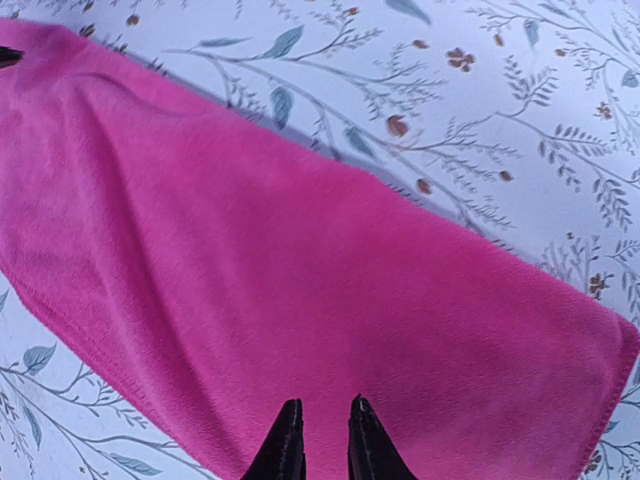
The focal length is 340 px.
Of the two, the spot at (188, 267) and the spot at (113, 34), the one nearest the camera is the spot at (188, 267).
Between the spot at (441, 421) and the spot at (450, 192), the one more in the foreground is the spot at (441, 421).
From the lens, the spot at (262, 327) is about 5.1 in away.
From the spot at (91, 404) to the spot at (441, 421) it is 6.5 in.
Measured point to point, the spot at (450, 192) and the spot at (113, 34) are 8.5 in apart.
The camera depth at the spot at (179, 88) is 5.8 in.
